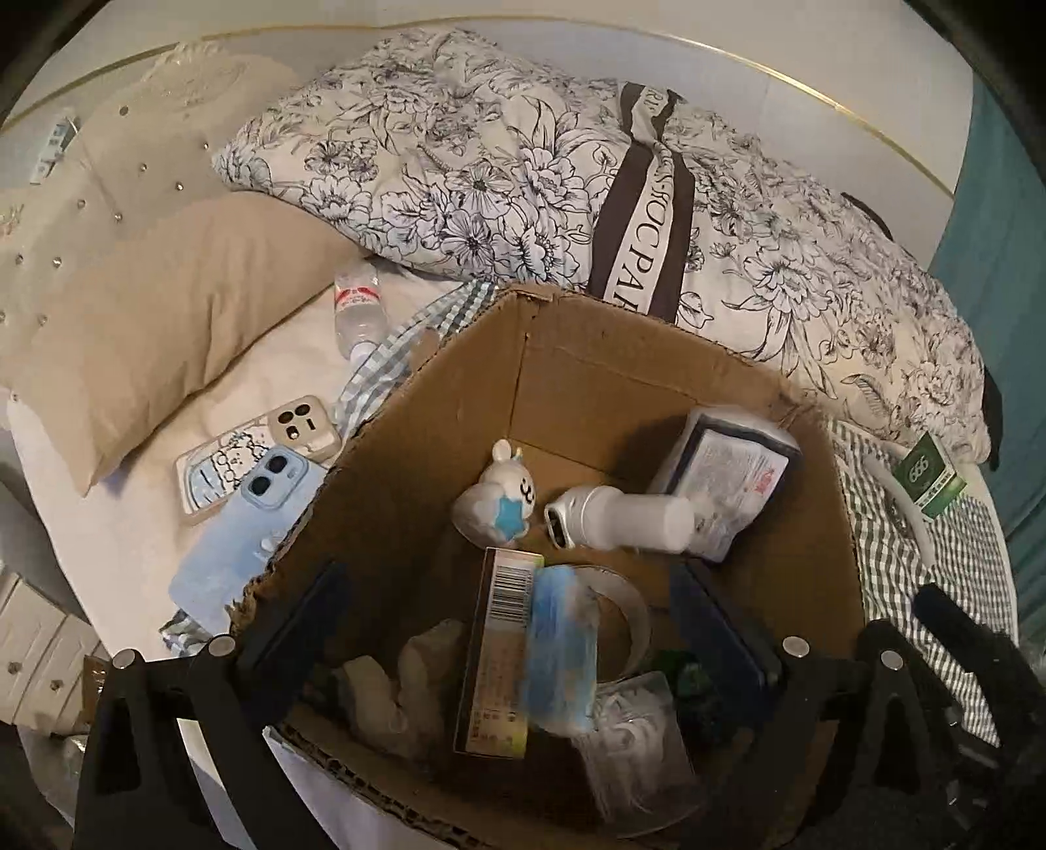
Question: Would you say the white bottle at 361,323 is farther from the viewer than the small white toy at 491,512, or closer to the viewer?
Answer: farther

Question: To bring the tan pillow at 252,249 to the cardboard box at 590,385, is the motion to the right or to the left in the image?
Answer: right

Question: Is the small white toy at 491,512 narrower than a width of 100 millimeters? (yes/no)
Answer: Yes

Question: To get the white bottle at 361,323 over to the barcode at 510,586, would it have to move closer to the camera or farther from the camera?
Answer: closer

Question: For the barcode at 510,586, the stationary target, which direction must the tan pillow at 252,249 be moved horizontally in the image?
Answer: right

